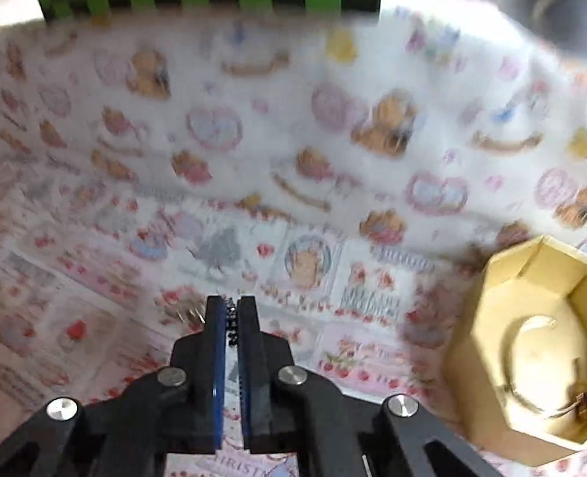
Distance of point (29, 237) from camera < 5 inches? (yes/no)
No
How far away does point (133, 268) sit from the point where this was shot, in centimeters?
Close to 20.0 centimeters.
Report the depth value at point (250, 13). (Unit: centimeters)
Approximately 13.5 centimeters.
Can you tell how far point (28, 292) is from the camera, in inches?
Estimated at 7.0 inches.
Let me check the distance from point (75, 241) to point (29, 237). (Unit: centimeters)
Approximately 4.4 centimeters.
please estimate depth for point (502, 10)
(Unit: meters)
Approximately 0.139 meters.
